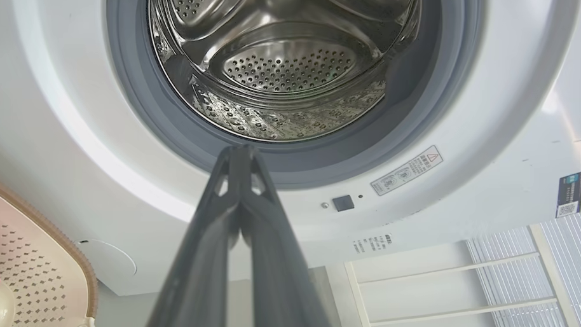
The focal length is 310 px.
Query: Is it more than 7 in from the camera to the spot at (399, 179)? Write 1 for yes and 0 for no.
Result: 1
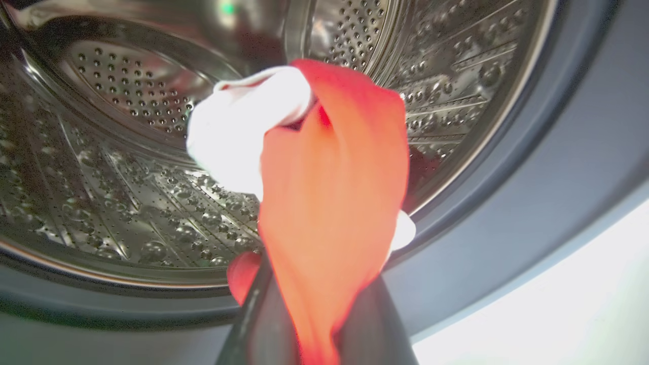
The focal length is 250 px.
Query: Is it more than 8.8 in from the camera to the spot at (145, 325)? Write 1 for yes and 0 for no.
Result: 0
